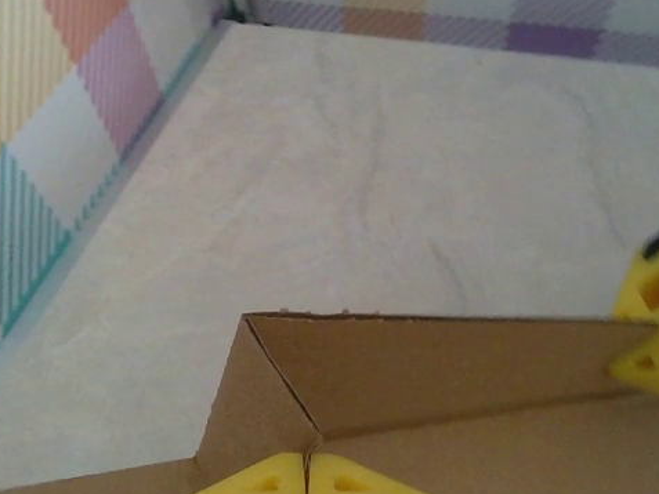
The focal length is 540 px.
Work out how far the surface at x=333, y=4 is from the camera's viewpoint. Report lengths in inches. 23.9 inches
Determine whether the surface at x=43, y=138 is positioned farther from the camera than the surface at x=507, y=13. no
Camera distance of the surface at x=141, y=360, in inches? 13.1 inches
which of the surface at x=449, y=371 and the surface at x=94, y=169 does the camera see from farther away the surface at x=94, y=169
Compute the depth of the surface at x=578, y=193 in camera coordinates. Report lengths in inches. 16.0 inches
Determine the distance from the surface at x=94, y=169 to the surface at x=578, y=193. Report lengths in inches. 14.8 inches
